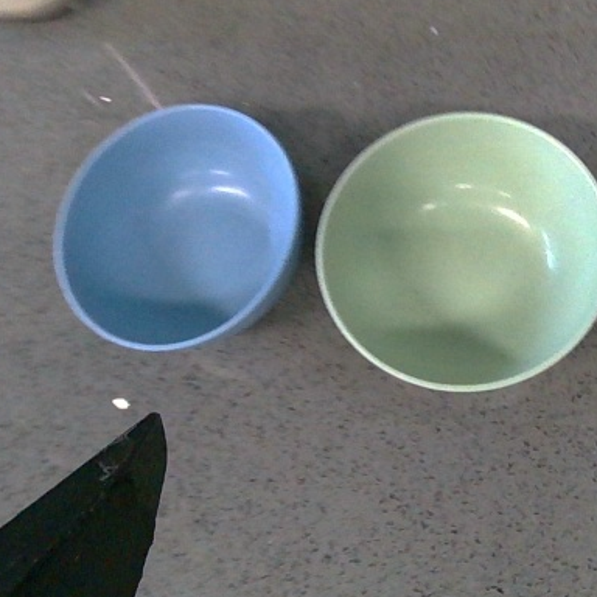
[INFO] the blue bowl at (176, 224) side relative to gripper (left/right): left
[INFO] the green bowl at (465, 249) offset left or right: right 50 mm
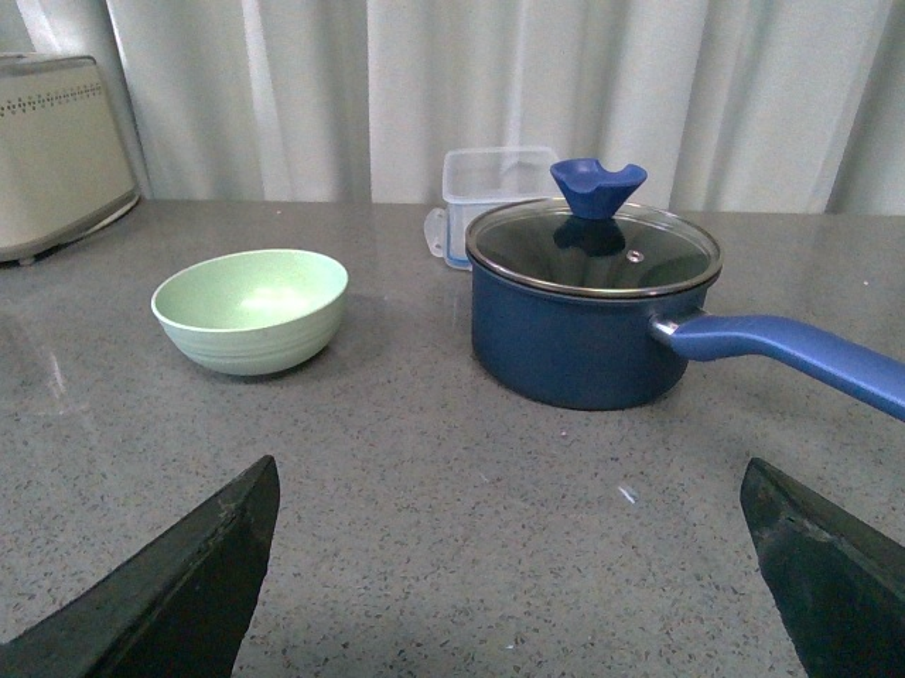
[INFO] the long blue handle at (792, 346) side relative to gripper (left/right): right
